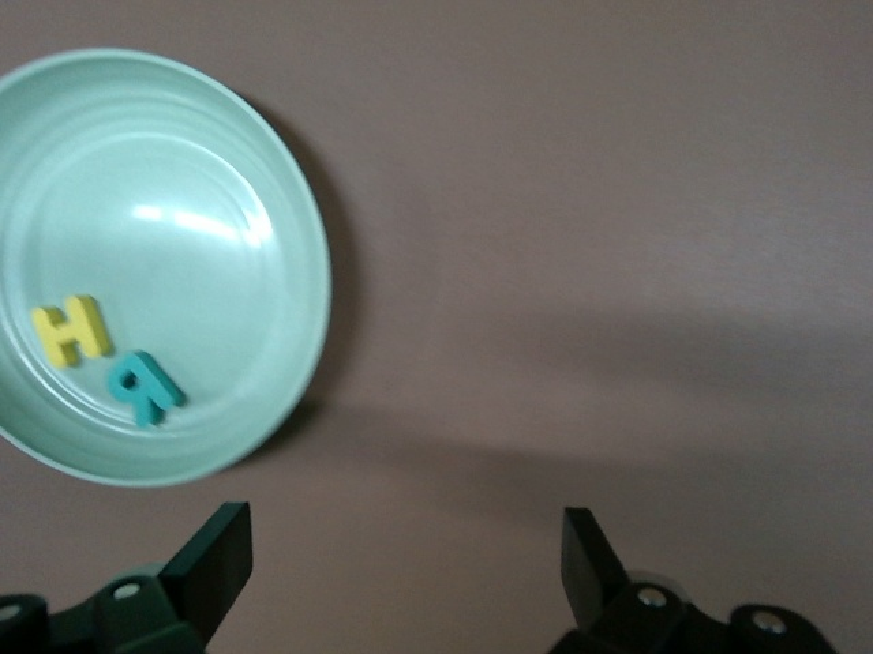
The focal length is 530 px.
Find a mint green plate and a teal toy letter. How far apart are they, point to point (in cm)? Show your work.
Mint green plate: at (156, 200), depth ~ 25.9 cm
Teal toy letter: at (138, 382), depth ~ 26.9 cm
Difference across the image ~ 9.2 cm
Depth difference = 26.9 - 25.9 = 1.0 cm
Straight-line distance = sqrt(difference across the image**2 + depth difference**2) = sqrt(9.2**2 + 1.0**2) = 9.3 cm
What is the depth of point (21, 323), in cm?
26.9
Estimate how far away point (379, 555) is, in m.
0.28
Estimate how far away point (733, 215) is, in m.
0.24
